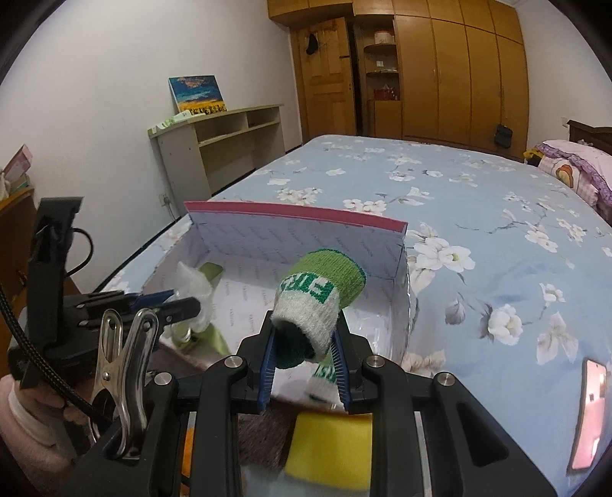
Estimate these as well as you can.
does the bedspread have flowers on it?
yes, it has white flowers all over it.

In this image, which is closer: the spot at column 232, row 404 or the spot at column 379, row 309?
The spot at column 232, row 404.

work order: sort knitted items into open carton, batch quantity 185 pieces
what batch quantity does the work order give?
185 pieces

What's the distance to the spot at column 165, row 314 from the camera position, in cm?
15.4 cm.

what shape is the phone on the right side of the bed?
it's a slim rectangle with rounded corners.

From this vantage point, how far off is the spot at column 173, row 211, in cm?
144.4 cm.

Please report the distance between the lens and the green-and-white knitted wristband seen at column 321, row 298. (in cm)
9.9 cm.

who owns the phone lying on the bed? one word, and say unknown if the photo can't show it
unknown

